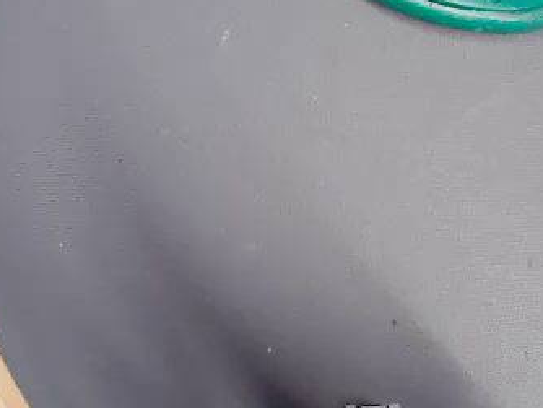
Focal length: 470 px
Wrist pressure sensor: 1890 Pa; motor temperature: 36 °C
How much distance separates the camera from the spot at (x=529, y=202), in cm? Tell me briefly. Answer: 8.9 cm.
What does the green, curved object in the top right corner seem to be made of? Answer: It seems to be made of plastic.
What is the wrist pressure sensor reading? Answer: The wrist pressure sensor reads 1890 Pa.
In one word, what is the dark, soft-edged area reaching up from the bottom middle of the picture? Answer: Shadow
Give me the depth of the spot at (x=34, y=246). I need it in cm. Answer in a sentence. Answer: That's 10.8 cm.
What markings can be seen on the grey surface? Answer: It has small light and dark specks scattered across it.
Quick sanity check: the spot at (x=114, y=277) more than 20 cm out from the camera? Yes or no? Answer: No
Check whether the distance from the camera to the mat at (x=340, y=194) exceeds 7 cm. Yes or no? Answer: Yes
